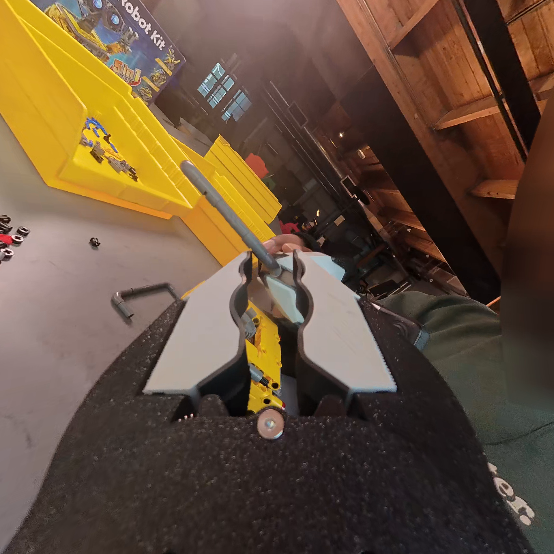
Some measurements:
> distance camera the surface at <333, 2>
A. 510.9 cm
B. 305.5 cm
B.
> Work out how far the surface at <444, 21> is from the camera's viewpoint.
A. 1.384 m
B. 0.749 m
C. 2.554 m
C.
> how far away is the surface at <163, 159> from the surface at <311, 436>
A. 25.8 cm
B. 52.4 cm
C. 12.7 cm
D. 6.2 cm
B.
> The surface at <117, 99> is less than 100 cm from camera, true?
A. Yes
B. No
A.
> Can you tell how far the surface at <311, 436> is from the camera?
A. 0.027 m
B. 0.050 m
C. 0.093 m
B.
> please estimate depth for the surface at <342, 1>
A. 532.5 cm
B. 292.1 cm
B.
